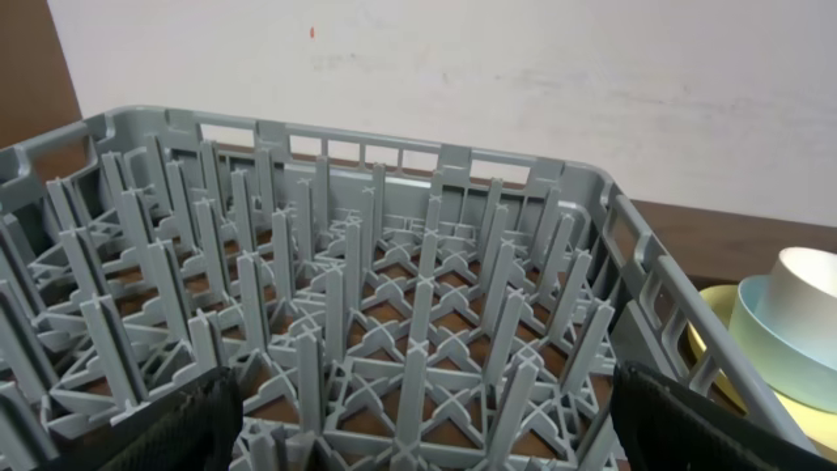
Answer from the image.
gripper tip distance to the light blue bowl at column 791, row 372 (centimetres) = 34.1
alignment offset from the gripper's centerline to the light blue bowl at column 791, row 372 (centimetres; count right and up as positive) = [26.4, -14.7]
